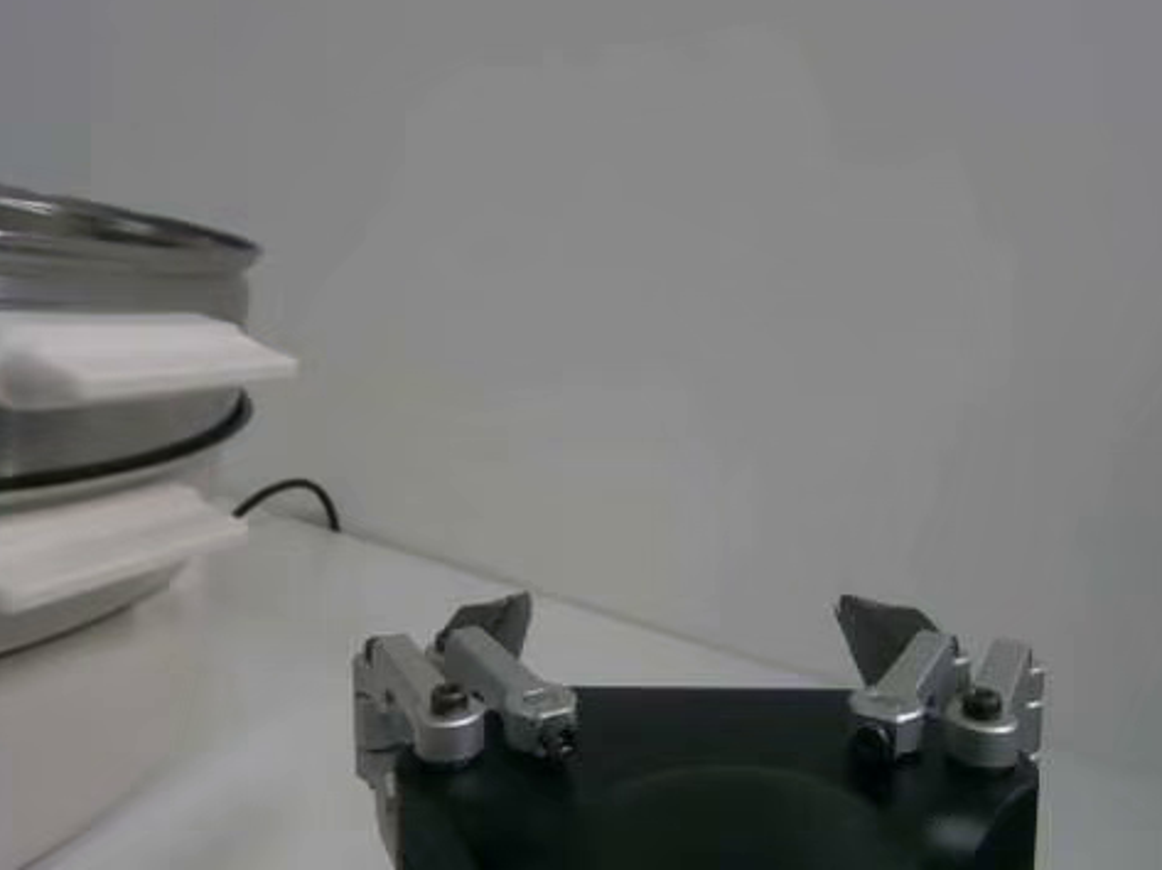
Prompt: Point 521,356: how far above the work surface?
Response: 16.6 centimeters

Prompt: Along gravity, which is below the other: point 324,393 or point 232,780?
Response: Point 232,780

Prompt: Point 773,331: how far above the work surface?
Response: 21.9 centimeters

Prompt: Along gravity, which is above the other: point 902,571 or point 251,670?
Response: Point 902,571

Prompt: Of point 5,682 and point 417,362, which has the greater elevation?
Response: Point 417,362

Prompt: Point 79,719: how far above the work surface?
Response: 5.9 centimeters

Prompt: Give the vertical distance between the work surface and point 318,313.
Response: 16.3 centimeters

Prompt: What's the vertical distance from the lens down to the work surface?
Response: 25.3 centimeters

